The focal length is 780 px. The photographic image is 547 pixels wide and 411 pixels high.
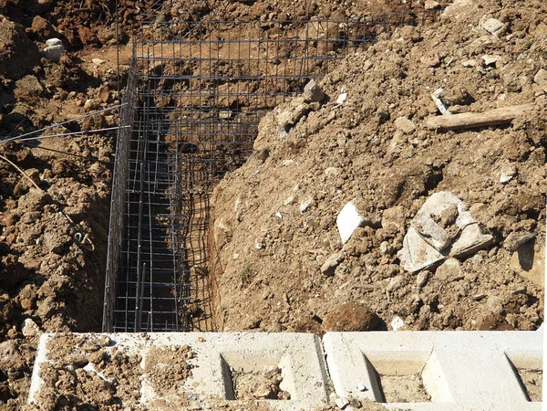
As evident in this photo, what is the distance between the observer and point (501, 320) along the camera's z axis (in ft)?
18.7

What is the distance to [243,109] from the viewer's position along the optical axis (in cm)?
945

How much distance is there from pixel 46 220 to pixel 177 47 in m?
3.93

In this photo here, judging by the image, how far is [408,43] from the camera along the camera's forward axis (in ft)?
27.2

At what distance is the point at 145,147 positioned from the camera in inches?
350

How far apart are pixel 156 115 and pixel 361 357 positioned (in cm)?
551

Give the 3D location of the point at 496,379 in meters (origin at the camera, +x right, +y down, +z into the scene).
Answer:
(1.34, 1.05, 4.67)

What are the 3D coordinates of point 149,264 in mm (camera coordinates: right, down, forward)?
(-1269, 600, 7918)

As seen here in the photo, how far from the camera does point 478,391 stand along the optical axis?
181 inches

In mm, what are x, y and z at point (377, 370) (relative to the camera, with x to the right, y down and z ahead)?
(665, 1048, 4945)

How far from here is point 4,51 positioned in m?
9.16

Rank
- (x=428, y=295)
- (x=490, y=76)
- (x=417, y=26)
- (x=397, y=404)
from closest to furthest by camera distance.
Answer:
(x=397, y=404)
(x=428, y=295)
(x=490, y=76)
(x=417, y=26)

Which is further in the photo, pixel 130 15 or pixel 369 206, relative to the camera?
pixel 130 15

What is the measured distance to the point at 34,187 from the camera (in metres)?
7.53

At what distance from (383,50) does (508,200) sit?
2.92 m

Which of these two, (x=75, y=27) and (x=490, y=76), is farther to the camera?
(x=75, y=27)

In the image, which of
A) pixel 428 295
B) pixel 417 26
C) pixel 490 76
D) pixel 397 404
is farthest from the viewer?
pixel 417 26

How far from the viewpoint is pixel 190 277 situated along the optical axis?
7.84 meters

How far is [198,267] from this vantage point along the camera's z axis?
7.90m

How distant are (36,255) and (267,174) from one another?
2.52 m

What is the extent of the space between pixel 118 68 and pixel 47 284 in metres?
3.12

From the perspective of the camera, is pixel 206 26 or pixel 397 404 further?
pixel 206 26

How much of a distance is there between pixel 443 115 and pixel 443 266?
63.2 inches
